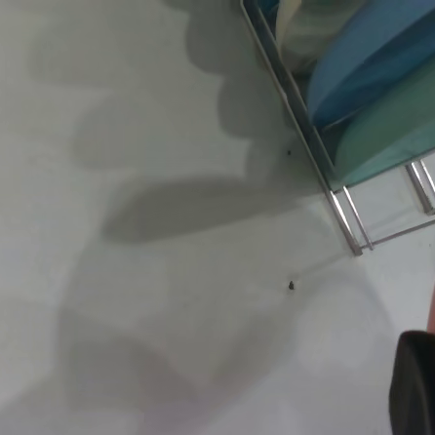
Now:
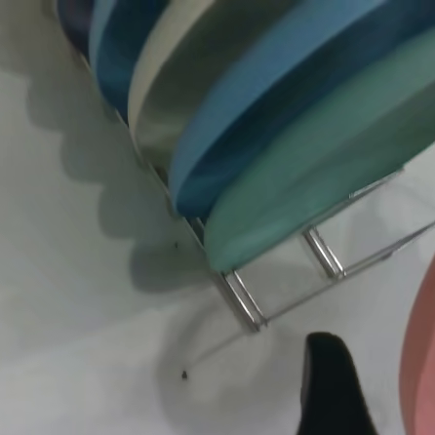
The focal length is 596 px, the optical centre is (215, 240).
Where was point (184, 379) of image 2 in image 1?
[291, 291]
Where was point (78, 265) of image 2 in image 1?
[198, 158]
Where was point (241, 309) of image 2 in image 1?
[345, 230]
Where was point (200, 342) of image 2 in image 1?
[306, 257]
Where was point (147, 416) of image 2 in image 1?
[255, 321]
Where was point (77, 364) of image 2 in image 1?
[194, 257]
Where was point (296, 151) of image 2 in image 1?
out of view
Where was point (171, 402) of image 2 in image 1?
[277, 311]
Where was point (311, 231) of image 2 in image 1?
[414, 163]
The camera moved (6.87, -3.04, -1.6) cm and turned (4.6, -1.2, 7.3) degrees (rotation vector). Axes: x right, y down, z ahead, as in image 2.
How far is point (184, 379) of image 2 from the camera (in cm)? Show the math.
In image 1: (291, 291)
Lens distortion: small
Corrected for the turn = (291, 291) rotated by (-4.6, 1.2, -7.3) degrees = (313, 329)
Parallax in x = 313 − 184 = 129 px
Pixels from centre = 313 − 215 = 98 px
Depth = (focal length × move right − pixels from centre × move ahead) ÷ parallax = (596 × 6.87 − 98 × (-1.6)) ÷ 129 = (4094.52 − (-156.8)) ÷ 129 = 4251.32 ÷ 129 = 33.0 cm
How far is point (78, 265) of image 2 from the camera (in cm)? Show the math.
In image 1: (198, 158)
Lens distortion: small
Corrected for the turn = (198, 158) rotated by (-4.6, 1.2, -7.3) degrees = (203, 208)
Parallax in x = 203 − 78 = 125 px
Pixels from centre = 203 − 215 = -12 px
Depth = (focal length × move right − pixels from centre × move ahead) ÷ parallax = (596 × 6.87 − (-12) × (-1.6)) ÷ 125 = (4094.52 − 19.2) ÷ 125 = 4075.32 ÷ 125 = 32.6 cm
